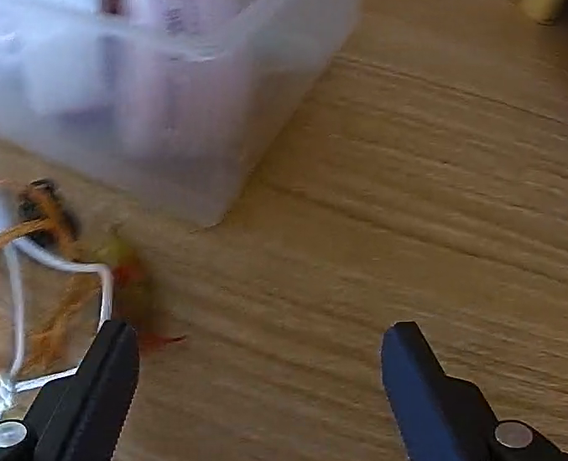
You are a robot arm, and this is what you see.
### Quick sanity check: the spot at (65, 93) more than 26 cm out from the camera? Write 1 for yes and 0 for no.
0

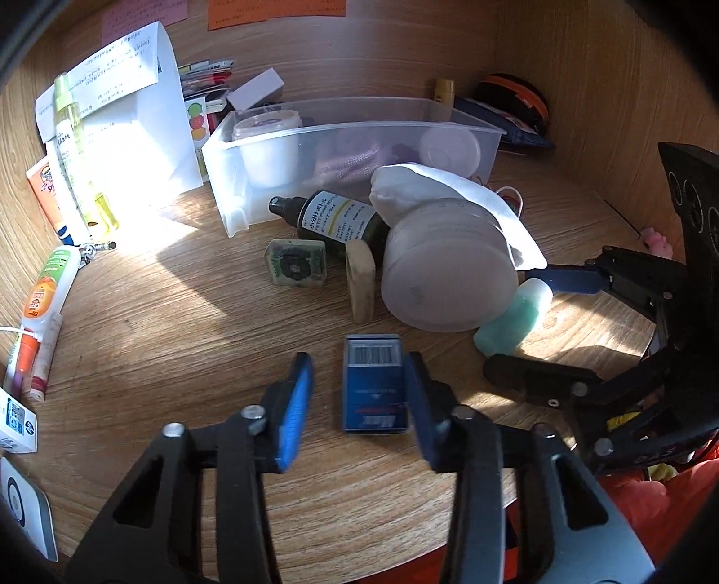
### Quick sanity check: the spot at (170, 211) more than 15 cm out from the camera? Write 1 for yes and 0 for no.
1

